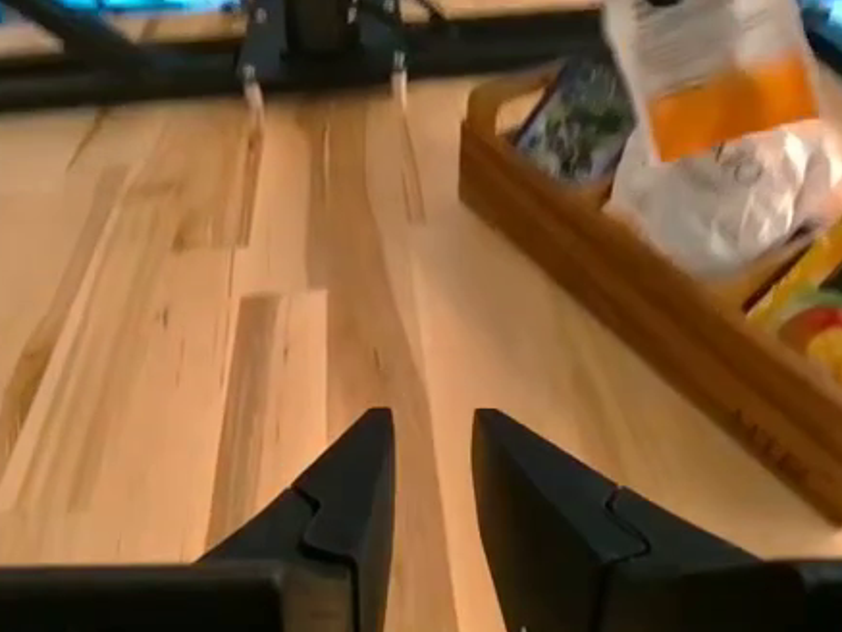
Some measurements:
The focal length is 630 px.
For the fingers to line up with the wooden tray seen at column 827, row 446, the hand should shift 13.9 cm to the right.
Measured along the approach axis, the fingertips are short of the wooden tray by 8.6 cm.
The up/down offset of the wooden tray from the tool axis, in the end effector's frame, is 5.5 cm down.
